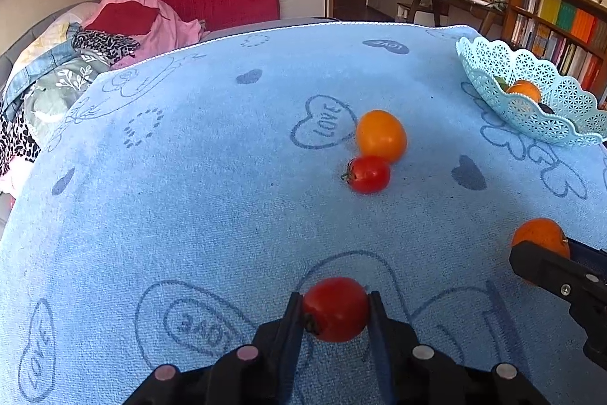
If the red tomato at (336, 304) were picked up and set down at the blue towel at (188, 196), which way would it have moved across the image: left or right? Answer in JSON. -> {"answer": "left"}
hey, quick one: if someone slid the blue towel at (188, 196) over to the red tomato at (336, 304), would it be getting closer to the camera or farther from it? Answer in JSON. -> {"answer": "closer"}
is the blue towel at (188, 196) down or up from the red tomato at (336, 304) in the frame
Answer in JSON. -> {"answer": "up"}
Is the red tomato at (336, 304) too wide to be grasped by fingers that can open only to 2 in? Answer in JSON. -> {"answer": false}
